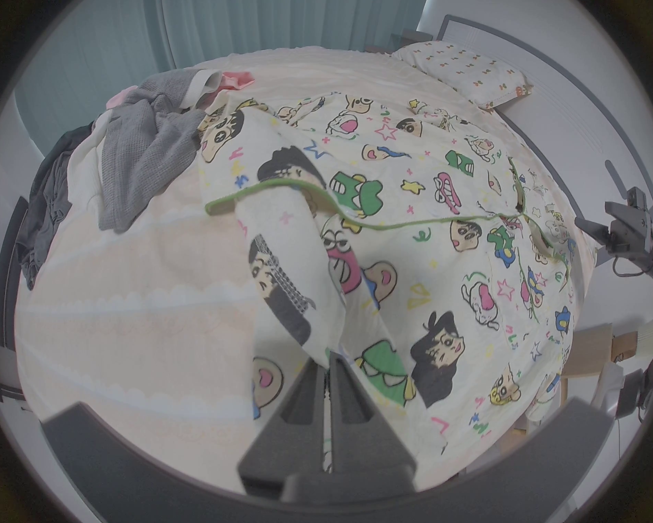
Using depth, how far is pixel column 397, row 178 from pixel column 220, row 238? About 16.1 centimeters
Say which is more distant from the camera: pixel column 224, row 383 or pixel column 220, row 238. Pixel column 220, row 238
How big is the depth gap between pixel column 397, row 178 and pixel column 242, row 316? About 4.7 centimeters
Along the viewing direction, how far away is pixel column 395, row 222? About 13.4 centimeters
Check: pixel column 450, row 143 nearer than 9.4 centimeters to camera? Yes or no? No
